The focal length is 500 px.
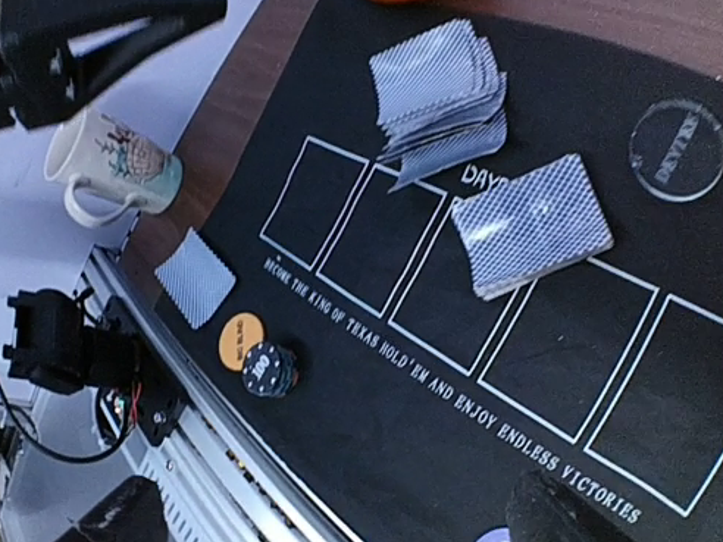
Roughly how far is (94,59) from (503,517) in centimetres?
30.2

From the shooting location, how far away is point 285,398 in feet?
1.209

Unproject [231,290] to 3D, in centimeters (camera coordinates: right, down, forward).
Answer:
(-11.4, 1.7, 43.1)

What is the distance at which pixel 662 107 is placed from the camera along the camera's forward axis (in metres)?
0.254

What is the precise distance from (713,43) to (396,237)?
0.263m

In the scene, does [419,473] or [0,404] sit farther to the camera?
[0,404]

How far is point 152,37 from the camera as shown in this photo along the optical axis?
15.2cm

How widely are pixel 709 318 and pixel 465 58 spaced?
0.774 feet

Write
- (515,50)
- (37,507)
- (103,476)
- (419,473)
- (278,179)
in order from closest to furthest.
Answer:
(419,473), (515,50), (278,179), (103,476), (37,507)

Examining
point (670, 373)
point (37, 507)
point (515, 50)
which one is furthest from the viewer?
point (37, 507)

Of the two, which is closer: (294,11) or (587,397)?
(587,397)

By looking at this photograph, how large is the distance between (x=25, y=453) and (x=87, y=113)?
0.539m

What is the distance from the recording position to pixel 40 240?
1.836 ft

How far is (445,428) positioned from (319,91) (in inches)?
11.88

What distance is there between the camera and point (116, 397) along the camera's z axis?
502 mm

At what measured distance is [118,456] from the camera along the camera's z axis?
0.470 meters

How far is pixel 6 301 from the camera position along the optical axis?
1.169 feet

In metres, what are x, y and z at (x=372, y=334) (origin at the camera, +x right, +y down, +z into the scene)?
(0.008, 0.043, 0.342)

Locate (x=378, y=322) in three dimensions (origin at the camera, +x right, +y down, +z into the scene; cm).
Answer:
(1.2, 3.5, 34.1)

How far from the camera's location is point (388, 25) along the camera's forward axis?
398 mm

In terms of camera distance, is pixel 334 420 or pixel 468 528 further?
pixel 334 420

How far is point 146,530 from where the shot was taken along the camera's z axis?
8.5cm

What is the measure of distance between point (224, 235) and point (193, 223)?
0.064 m
